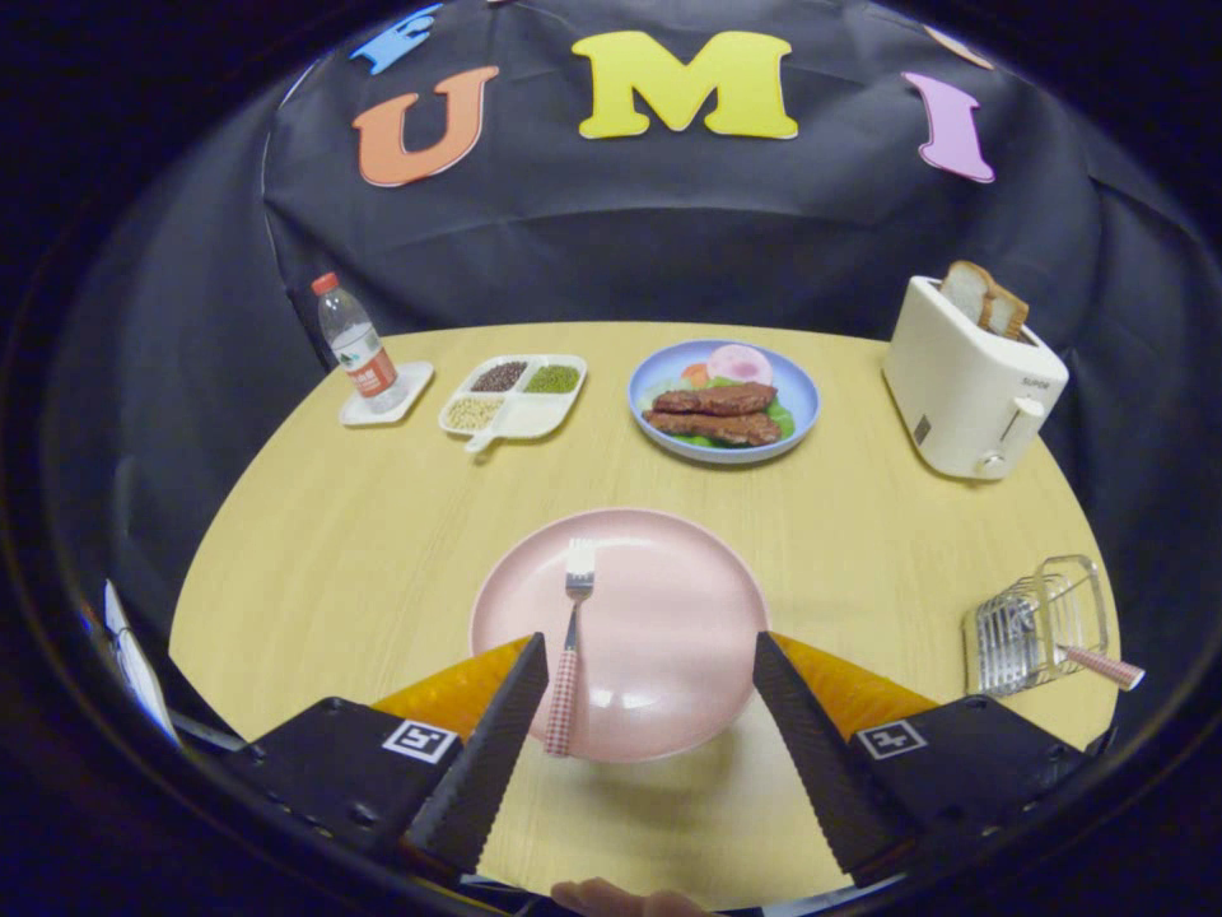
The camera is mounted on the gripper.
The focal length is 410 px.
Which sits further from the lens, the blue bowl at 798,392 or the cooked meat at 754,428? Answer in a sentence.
Looking at the cooked meat at 754,428 and the blue bowl at 798,392, the one further back is the blue bowl.

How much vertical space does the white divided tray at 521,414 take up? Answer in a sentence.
In this pose, the height of the white divided tray at 521,414 is 1.0 in.

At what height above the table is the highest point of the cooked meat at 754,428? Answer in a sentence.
The top of the cooked meat at 754,428 is 1.6 in above the table.

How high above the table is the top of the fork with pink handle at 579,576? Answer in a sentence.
Measured up from the table, the highest point of the fork with pink handle at 579,576 is at 1.2 in.

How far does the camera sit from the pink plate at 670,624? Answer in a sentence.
The pink plate at 670,624 is at a depth of 10.3 in.

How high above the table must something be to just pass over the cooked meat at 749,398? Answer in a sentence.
The top of the cooked meat at 749,398 is 1.9 in above the table.

